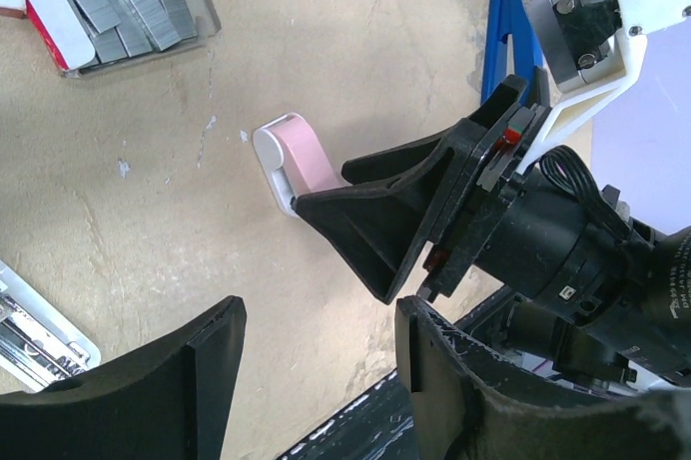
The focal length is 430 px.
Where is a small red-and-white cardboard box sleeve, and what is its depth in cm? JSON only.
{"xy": [54, 19], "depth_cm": 17.1}
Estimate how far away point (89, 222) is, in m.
0.207
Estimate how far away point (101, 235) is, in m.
0.211
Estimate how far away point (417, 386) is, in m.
0.115
